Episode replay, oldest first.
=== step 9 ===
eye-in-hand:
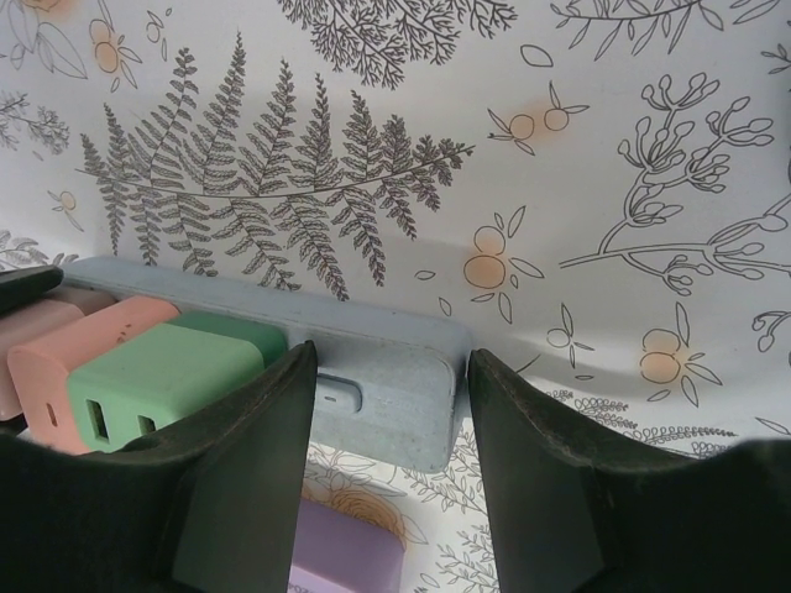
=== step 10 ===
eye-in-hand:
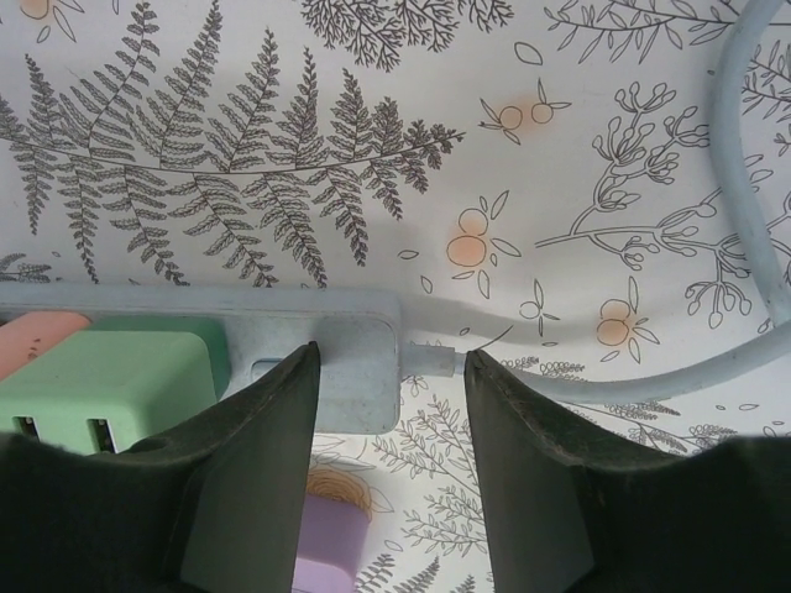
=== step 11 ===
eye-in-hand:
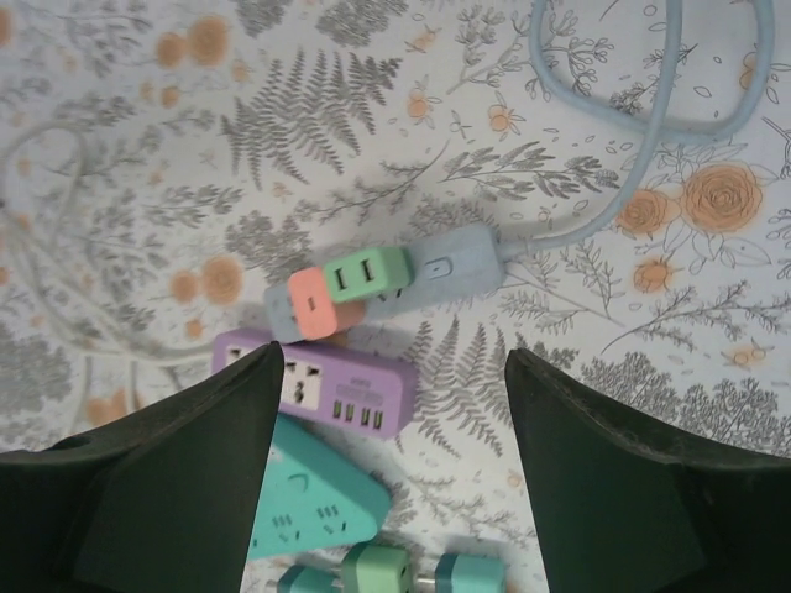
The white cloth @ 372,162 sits 350 mm from the camera.
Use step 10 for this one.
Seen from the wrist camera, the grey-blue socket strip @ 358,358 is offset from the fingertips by 11 mm to the left.
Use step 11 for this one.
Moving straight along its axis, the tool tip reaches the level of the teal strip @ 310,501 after 30 mm.
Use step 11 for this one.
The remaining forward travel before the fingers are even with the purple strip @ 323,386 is 91 mm.
